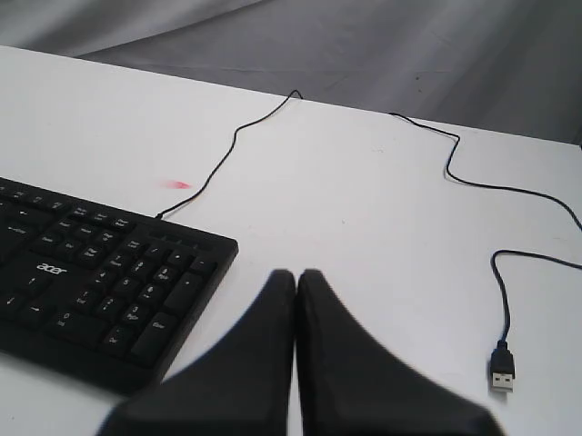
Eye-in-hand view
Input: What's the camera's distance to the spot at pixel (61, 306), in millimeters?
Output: Roughly 297 millimeters.
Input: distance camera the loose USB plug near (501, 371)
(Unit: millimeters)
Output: 310 millimeters or so.
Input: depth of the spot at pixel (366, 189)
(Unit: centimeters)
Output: Around 50.5 centimeters.
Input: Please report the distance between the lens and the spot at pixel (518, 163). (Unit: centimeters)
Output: It's 59.5 centimeters away.
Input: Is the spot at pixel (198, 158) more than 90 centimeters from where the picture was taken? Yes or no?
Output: no
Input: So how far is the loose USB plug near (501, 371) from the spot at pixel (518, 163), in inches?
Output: Looks like 14.4 inches.
